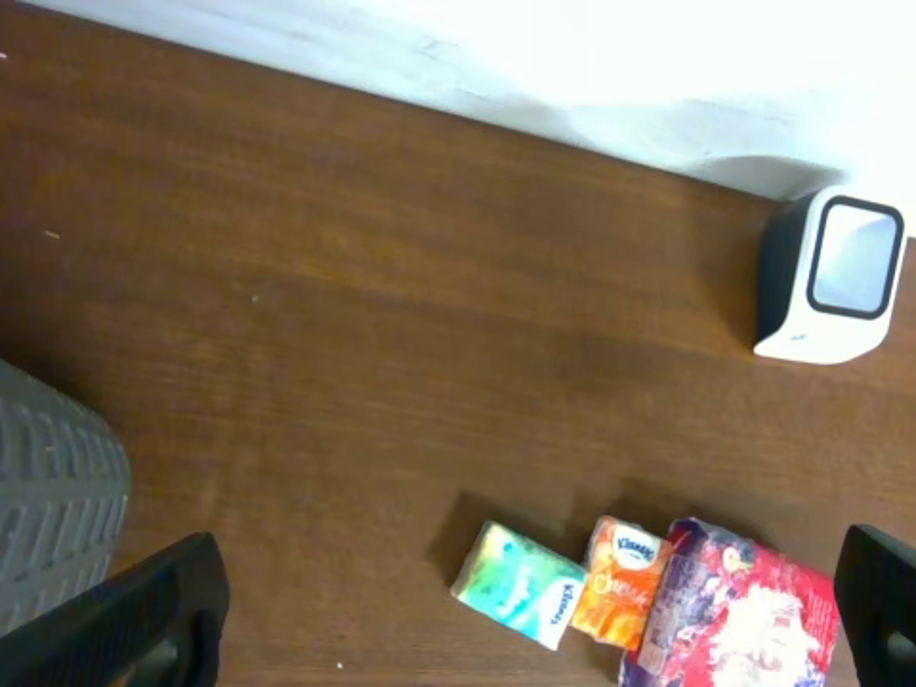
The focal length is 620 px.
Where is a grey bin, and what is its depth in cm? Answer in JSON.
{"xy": [27, 468], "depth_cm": 21.6}
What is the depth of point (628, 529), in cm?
42.9
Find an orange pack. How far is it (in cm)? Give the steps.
Pixel: (630, 554)
Opposite edges: (599, 639), (637, 527)
Apparent size = √((637 - 599)² + (639 - 527)²) = 118 px
True size ≈ 7.7 cm
Depth = focal length × true size / apparent size = 620 × 7.7 / 118 = 40.5 cm
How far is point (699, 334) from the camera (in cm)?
50.0
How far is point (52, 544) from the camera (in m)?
0.246
